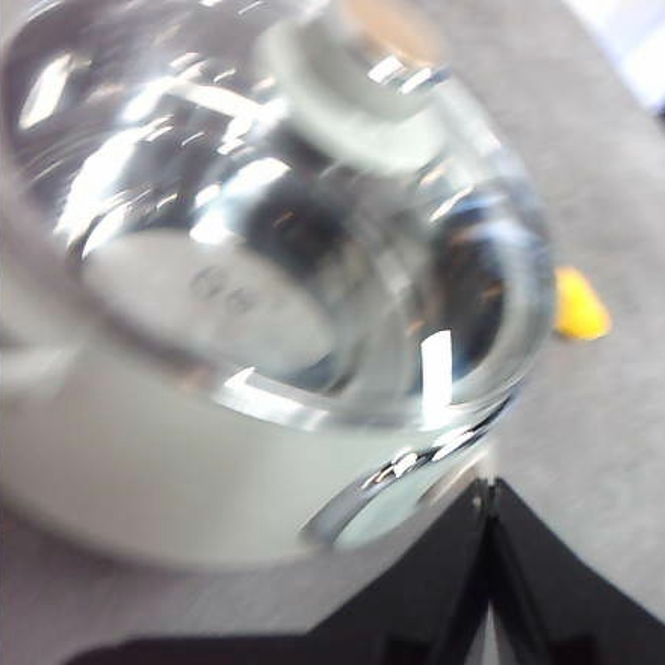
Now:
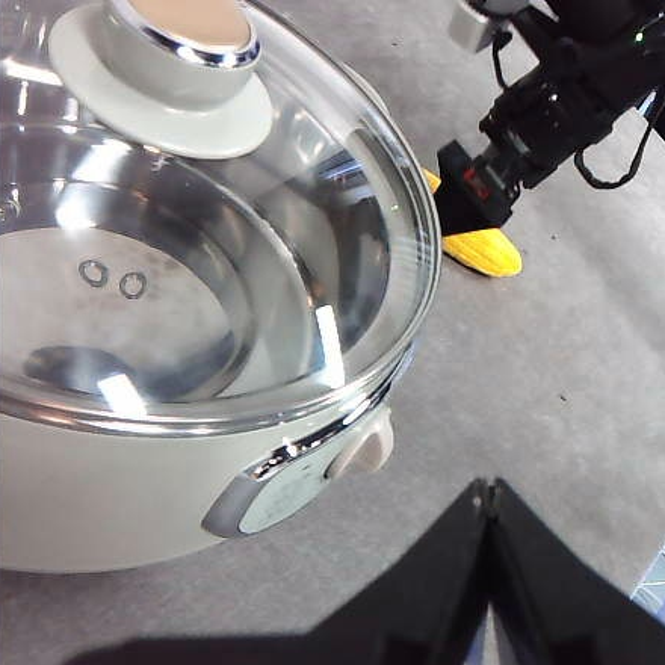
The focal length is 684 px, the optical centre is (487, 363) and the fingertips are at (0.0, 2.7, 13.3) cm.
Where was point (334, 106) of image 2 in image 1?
[483, 150]
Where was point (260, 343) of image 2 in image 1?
[361, 367]
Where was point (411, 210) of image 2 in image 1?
[534, 254]
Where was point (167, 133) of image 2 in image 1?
[349, 138]
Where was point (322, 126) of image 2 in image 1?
[469, 165]
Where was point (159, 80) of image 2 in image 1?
[356, 89]
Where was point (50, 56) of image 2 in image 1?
[262, 54]
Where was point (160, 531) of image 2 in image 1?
[255, 529]
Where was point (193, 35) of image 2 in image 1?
[403, 46]
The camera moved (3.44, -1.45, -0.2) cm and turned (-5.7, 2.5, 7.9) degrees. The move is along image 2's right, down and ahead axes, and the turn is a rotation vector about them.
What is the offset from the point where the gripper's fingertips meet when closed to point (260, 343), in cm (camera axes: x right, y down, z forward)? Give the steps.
Same point in image 1: (361, 367)
Lens distortion: small
Corrected for the turn = (361, 367) rotated by (5.7, -2.5, -7.9) degrees = (327, 318)
Shift in x = 327 - 260 = 67 px
Pixels from centre = 327 - 487 = -160 px
Depth = (focal length * move right - pixels from centre * move ahead) / shift = (684 * 3.44 - (-160) * (-0.2)) / 67 = (2352.96 - 32) / 67 = 2320.96 / 67 = 34.6 cm
Right of the camera = (x - centre x) * depth / focal length = (260 - 487) * 34.6 / 684 = -11.5 cm
Down from the camera = (y - centre y) * depth / focal length = (343 - 363) * 34.6 / 684 = -1.0 cm
Offset = (right, down, depth) - fingertips = (-11.5, -1.0, 34.6) - (0.0, 2.7, 13.3) = (-11.5, -3.7, 21.3) cm
Between the fingers? no
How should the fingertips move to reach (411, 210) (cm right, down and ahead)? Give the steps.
Same point in image 1: (534, 254)
Lens distortion: small
Corrected for the turn = (534, 254) rotated by (5.7, -2.5, -7.9) degrees = (484, 180)
Shift in x = 484 - 411 = 73 px
Pixels from centre = 484 - 487 = -3 px
Depth = (focal length * move right - pixels from centre * move ahead) / shift = (684 * 3.44 - (-3) * (-0.2)) / 73 = (2352.96 - 0.6) / 73 = 2352.36 / 73 = 32.2 cm
Right of the camera = (x - centre x) * depth / focal length = (411 - 487) * 32.2 / 684 = -3.6 cm
Down from the camera = (y - centre y) * depth / focal length = (210 - 363) * 32.2 / 684 = -7.2 cm
Offset = (right, down, depth) - fingertips = (-3.6, -7.2, 32.2) - (0.0, 2.7, 13.3) = (-3.6, -9.9, 18.9) cm
Between the fingers? no
